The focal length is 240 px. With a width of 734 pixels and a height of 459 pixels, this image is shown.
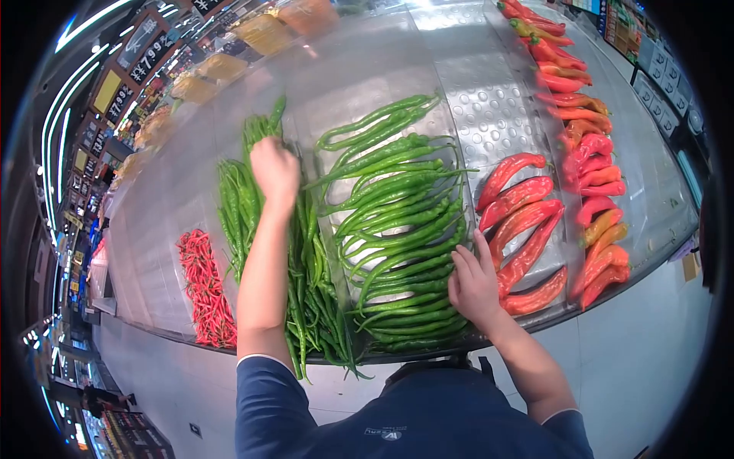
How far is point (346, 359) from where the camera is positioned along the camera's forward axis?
0.451 metres

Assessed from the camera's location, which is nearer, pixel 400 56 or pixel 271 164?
pixel 271 164

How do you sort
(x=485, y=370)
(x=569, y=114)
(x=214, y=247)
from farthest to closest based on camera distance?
(x=214, y=247)
(x=485, y=370)
(x=569, y=114)

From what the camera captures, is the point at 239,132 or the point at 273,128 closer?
the point at 273,128

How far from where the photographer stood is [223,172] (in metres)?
0.547

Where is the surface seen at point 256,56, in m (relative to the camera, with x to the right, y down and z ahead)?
(-0.330, -0.544, 0.506)

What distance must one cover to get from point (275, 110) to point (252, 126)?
7.7cm

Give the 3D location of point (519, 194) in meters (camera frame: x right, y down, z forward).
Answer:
(0.321, -0.081, 0.402)

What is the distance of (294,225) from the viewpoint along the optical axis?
0.509 metres

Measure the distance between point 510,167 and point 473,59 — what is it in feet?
0.886

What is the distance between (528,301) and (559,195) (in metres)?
0.256

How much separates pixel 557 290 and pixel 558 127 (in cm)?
35.3

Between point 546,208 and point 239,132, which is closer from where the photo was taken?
point 546,208

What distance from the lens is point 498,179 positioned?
1.314 ft

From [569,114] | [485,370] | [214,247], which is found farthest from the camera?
[214,247]

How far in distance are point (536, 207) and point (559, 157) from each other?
12.8 centimetres

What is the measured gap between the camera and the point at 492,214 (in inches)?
16.35

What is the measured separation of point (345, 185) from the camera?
0.505 meters

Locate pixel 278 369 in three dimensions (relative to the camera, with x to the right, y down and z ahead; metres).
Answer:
(-0.113, 0.177, 0.255)

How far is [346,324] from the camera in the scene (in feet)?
1.559

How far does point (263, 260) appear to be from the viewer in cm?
33.9

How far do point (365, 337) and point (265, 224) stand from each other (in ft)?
1.144

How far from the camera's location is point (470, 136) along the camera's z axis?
0.427 metres
